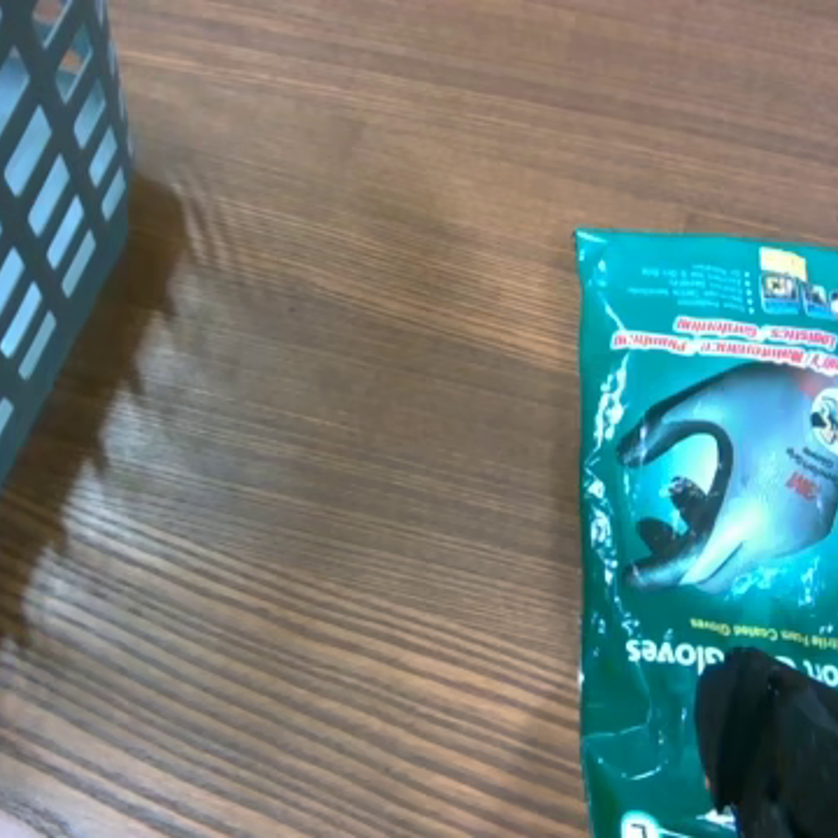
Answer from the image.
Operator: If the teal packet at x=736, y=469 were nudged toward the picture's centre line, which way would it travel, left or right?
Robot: Left
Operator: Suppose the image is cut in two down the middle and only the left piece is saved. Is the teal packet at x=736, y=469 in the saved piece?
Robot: No
